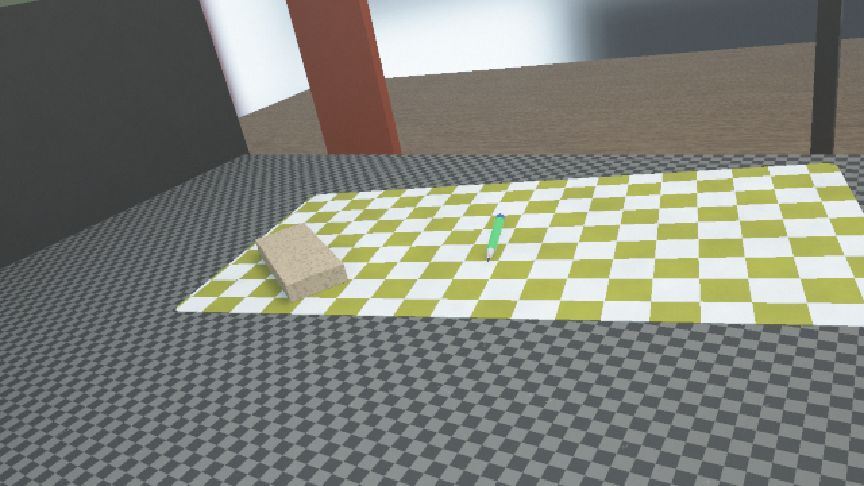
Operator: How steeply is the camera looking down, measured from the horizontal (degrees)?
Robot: 24 deg
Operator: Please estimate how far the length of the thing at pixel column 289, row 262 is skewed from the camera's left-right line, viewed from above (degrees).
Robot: 64 deg
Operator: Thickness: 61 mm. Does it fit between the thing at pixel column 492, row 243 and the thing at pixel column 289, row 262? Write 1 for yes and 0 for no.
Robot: 1
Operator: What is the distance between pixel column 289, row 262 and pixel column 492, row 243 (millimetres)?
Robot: 190 mm
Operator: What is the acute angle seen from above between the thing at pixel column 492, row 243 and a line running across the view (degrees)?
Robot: 78 deg
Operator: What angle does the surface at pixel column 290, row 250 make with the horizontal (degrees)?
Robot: 0 deg
